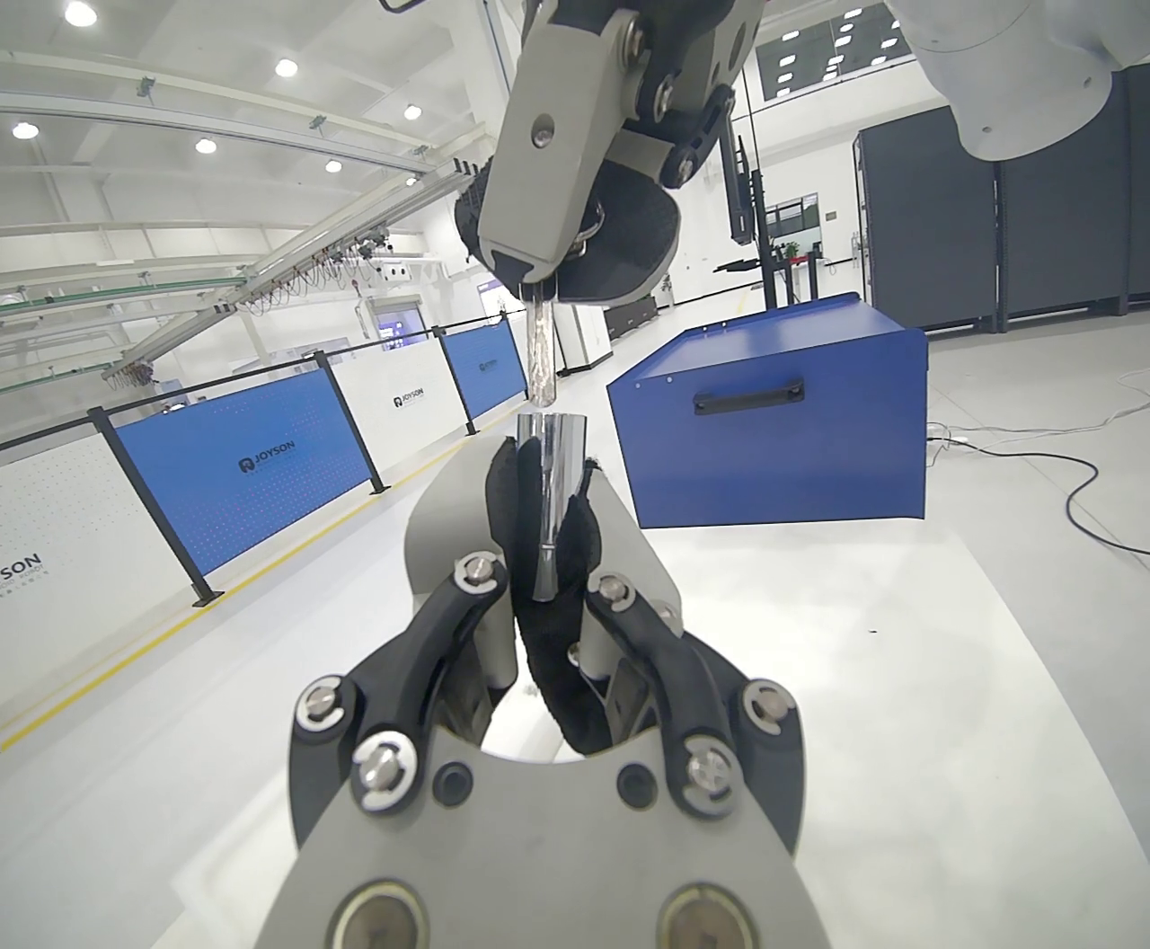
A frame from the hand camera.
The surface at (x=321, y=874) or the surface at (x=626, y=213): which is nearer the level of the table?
the surface at (x=321, y=874)
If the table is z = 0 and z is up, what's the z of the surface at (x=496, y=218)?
353 mm
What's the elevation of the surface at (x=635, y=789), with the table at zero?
263 mm
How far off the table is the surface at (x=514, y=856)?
267 mm
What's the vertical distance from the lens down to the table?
325 mm
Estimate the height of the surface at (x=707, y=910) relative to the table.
260 mm
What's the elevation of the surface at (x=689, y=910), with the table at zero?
261 mm
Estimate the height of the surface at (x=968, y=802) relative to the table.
0 mm
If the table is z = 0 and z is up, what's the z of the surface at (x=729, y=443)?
106 mm
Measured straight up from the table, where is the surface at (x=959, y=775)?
0 mm
